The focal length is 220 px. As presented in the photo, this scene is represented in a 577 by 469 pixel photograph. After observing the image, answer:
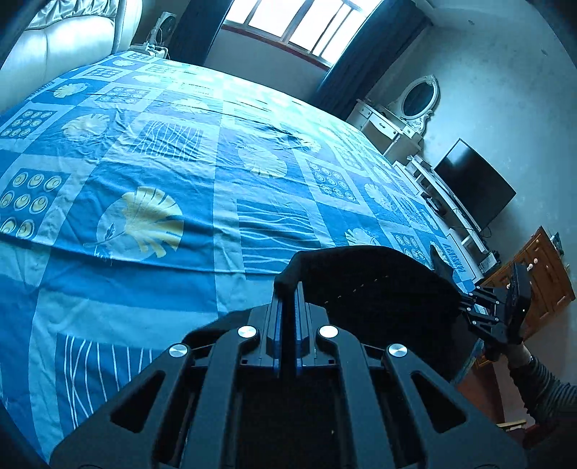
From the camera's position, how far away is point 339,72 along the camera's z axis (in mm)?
2420

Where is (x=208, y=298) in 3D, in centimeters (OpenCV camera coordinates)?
(-9.2, 7.5, 23.3)

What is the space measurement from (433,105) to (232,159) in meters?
2.933

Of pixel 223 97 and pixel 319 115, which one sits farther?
pixel 319 115

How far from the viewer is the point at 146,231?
24.4 centimetres

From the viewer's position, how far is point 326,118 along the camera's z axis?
129.4 cm

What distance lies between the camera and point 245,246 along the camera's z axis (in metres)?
0.310

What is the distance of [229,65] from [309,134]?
91.49 inches

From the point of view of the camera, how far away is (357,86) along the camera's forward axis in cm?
262.2

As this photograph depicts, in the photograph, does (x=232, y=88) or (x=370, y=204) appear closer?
(x=370, y=204)

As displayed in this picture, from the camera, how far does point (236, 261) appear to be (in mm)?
286

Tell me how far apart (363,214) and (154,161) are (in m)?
0.511

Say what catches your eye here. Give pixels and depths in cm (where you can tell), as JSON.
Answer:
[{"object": "oval mirror", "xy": [420, 97]}, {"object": "wooden cabinet", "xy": [541, 274]}, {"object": "TV", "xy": [476, 184]}, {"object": "blue patterned bed sheet", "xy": [162, 152], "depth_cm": 35.9}]

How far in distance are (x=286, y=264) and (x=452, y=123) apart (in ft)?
9.109

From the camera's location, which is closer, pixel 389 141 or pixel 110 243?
pixel 110 243

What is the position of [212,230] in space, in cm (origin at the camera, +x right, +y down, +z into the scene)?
(-10.7, -0.3, 30.0)

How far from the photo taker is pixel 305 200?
0.469m

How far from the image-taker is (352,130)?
142.8 centimetres
